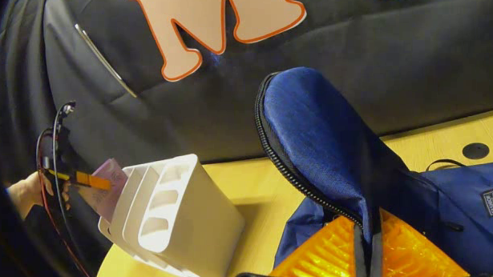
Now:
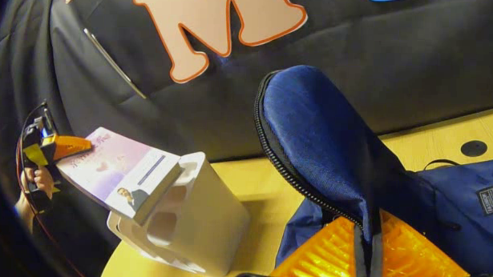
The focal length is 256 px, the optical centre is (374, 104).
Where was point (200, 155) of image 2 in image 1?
[192, 157]
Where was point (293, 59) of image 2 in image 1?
[290, 58]
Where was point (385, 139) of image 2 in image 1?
[386, 140]
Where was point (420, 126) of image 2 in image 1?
[421, 127]
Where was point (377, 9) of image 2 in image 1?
[378, 6]
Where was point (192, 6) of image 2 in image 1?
[186, 1]
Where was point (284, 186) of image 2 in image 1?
[281, 187]
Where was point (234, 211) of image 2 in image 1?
[228, 216]
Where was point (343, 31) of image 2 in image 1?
[342, 29]
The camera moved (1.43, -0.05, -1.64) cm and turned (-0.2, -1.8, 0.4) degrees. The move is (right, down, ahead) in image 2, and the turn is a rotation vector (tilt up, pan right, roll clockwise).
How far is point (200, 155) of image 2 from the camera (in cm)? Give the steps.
In image 1: (192, 157)
Lens distortion: too large to triangulate
Depth ≈ 40.3 cm
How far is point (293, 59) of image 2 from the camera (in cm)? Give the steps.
In image 1: (290, 58)
Lens distortion: too large to triangulate
Depth ≈ 48.9 cm
